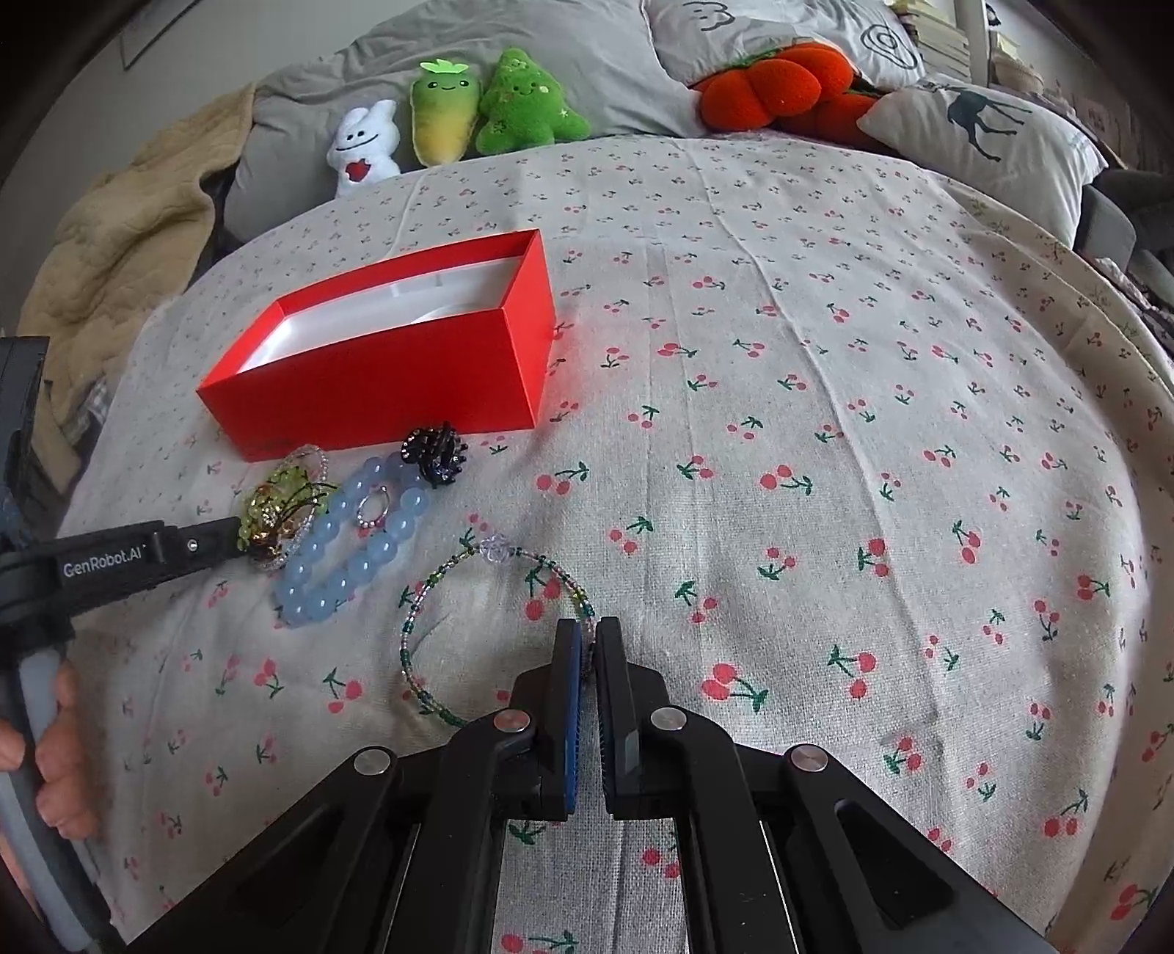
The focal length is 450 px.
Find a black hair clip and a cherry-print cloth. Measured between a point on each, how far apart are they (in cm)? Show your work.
Black hair clip: at (434, 448), depth: about 16.1 cm
Cherry-print cloth: at (853, 442), depth: about 15.5 cm
Gap across the image: about 16.2 cm
Depth gap = 16.1 - 15.5 = 0.6 cm
Straight-line distance = sqrt(gap across the image^2 + depth gap^2) = sqrt(16.2^2 + 0.6^2) = 16.2 cm
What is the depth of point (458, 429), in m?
0.185
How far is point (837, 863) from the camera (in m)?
0.041
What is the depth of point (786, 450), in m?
0.156
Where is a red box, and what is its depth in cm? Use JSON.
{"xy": [417, 339], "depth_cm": 14.8}
